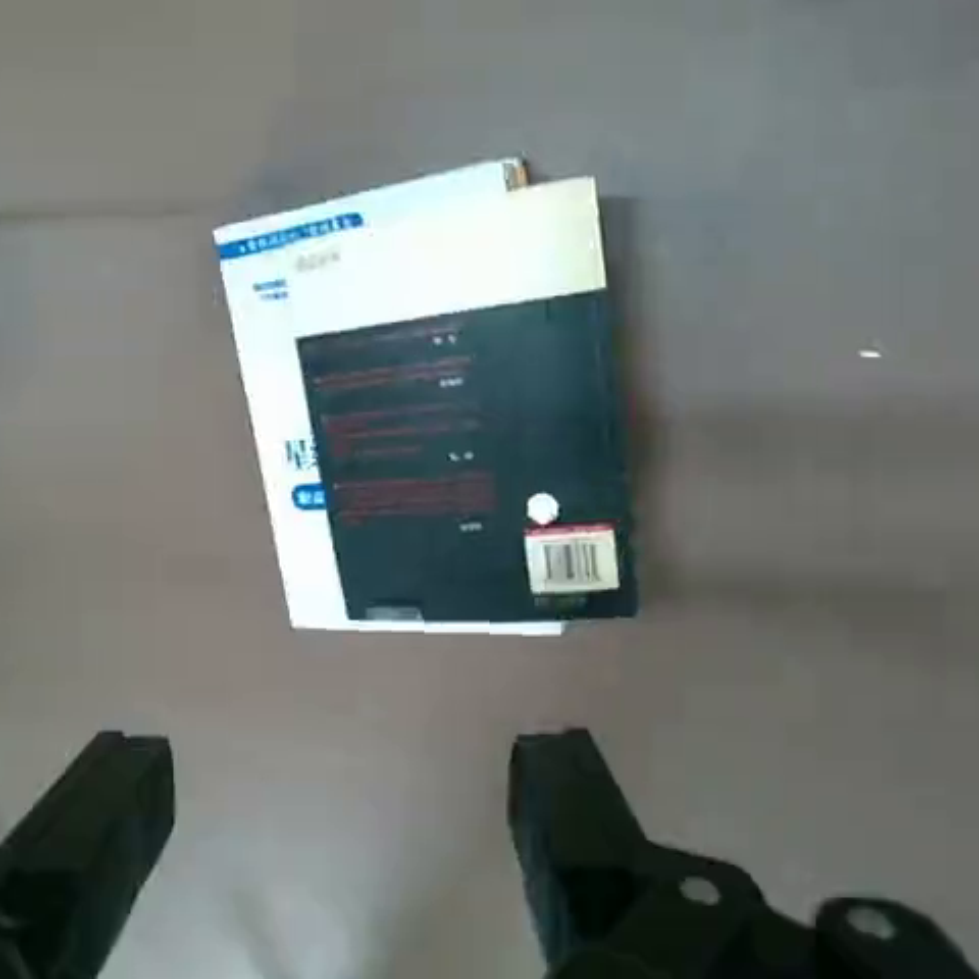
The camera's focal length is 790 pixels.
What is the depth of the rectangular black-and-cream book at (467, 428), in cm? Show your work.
Physical size ≈ 20.7 cm
Edges: (439, 209), (493, 620)
Size in the image = √((493 - 439)² + (620 - 209)²) = 415 px
Distance from the camera = focal length × physical size / size in the image = 790 × 20.7 / 415 = 39.4 cm
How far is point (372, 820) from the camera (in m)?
0.56
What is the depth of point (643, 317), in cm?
39.9
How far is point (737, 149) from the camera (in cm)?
36.3
